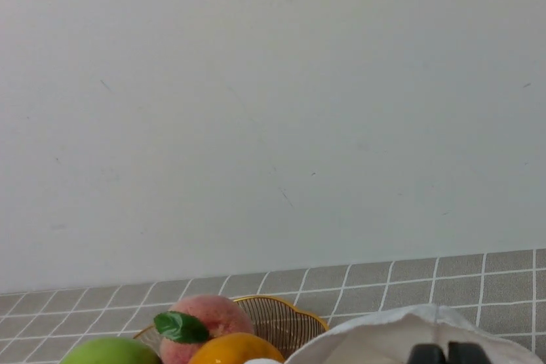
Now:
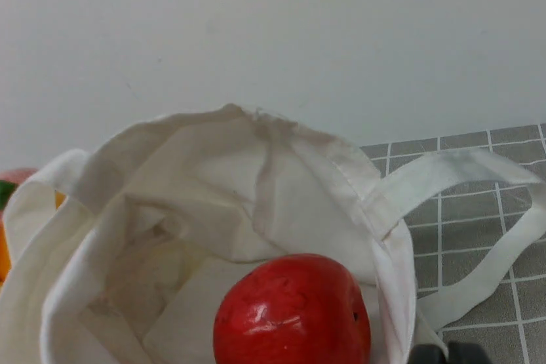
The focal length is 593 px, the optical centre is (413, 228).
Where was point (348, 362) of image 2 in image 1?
out of view
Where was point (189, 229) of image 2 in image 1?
out of view
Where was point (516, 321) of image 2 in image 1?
out of view
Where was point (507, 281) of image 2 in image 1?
out of view
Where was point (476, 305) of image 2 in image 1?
out of view
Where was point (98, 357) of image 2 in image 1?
out of view
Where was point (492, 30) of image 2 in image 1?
out of view
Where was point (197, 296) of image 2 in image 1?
out of view
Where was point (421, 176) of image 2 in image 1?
out of view
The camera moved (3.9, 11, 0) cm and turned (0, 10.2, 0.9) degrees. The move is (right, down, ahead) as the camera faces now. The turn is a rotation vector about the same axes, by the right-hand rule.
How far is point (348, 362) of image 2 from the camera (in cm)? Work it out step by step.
Match in image 1: out of view, so can't triangulate
Depth by eye ≈ 29.4 cm
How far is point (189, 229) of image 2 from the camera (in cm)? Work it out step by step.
Match in image 1: out of view, so can't triangulate
Depth by eye ≈ 36.7 cm
